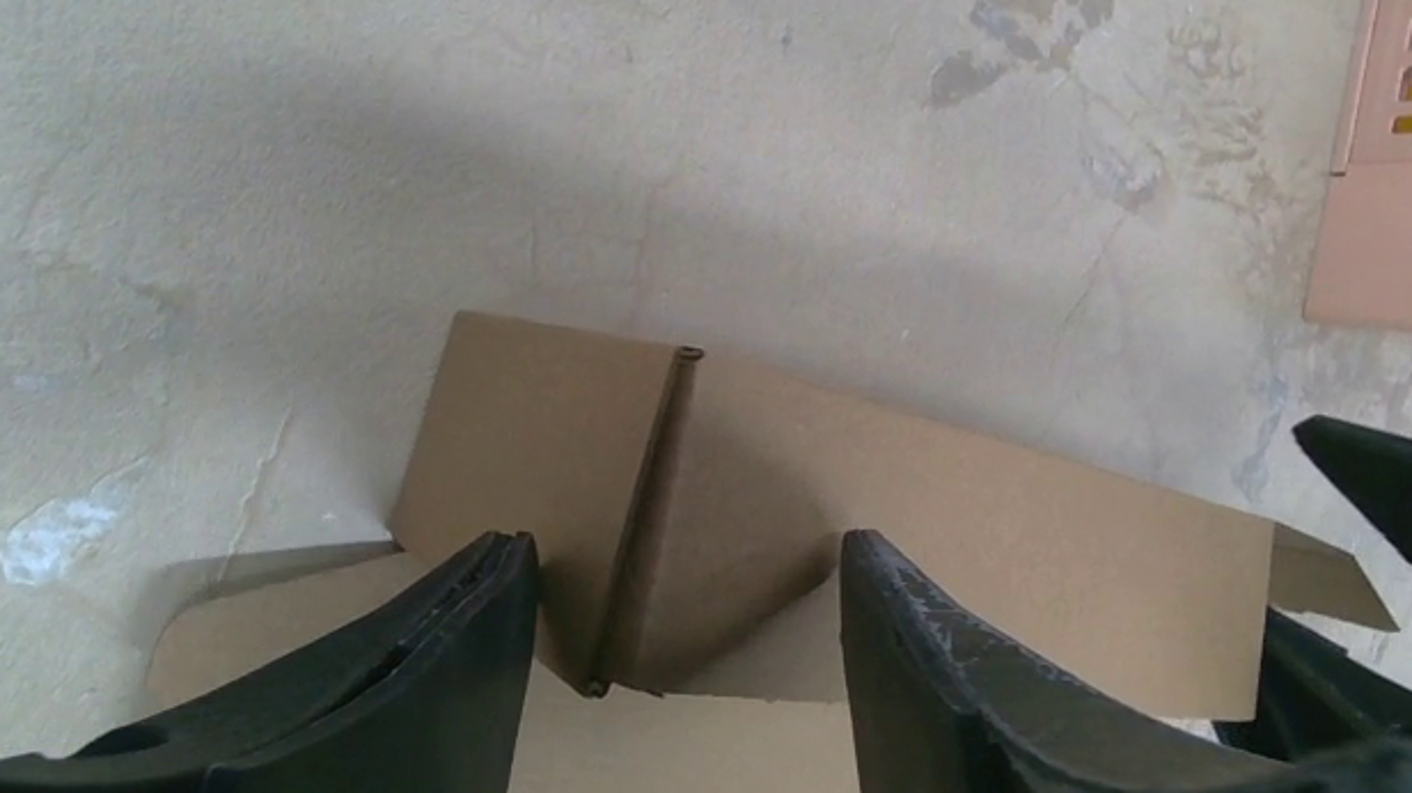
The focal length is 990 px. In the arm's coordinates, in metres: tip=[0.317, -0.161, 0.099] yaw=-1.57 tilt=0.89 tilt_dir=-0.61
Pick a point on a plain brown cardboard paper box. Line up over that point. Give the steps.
Plain brown cardboard paper box: pixel (684, 468)
Where the gripper would land: (685, 551)
Gap right in the picture ≈ -0.007 m
Gap up in the picture ≈ 0.016 m
Picture right, in the arm's axes = (cos(yaw), sin(yaw)) = (cos(-1.57), sin(-1.57)) = (0.001, -1.000)
Picture up, in the arm's axes = (-sin(yaw), cos(yaw)) = (1.000, 0.001)
Move = gap right · picture right + gap up · picture up = -0.007 · (0.001, -1.000) + 0.016 · (1.000, 0.001) = (0.016, 0.007) m
Goal = tip + move = (0.317, -0.161) + (0.016, 0.007) = (0.333, -0.154) m
Distance to move = √(0.016² + 0.007²) = 0.017 m
Lined up before the move (within 0.02 m)? 0.017 < 0.02, so yes
